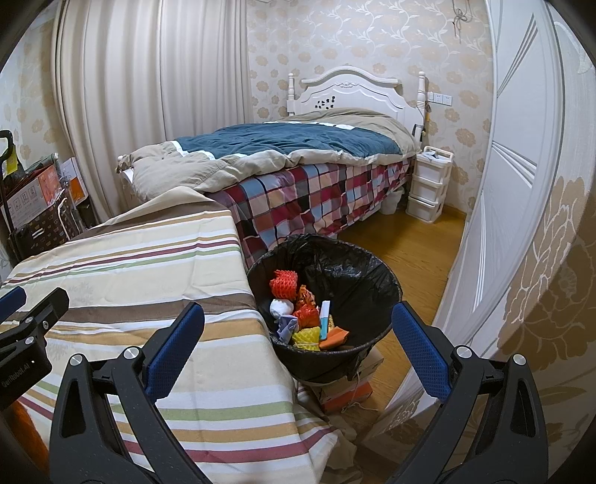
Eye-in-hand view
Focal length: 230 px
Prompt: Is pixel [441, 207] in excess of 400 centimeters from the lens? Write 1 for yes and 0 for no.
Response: 0

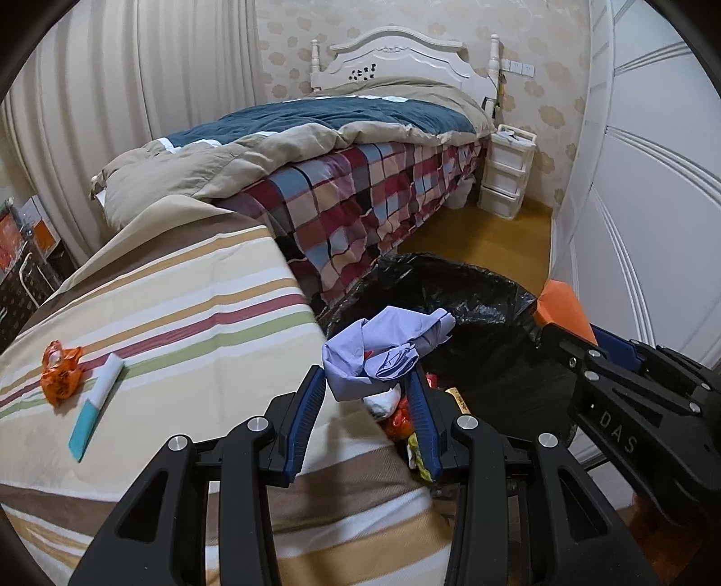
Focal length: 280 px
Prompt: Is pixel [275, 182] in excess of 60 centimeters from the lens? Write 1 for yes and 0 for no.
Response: 0

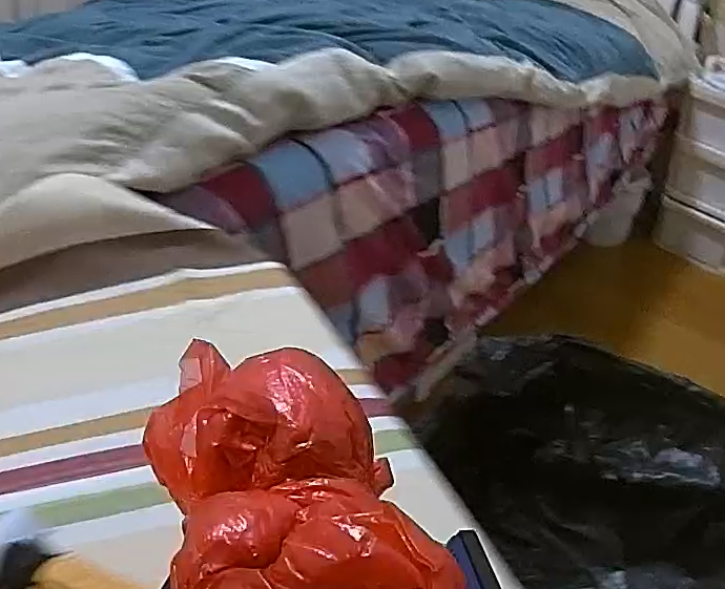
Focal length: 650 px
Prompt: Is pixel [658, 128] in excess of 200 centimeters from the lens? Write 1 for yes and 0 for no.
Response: 0

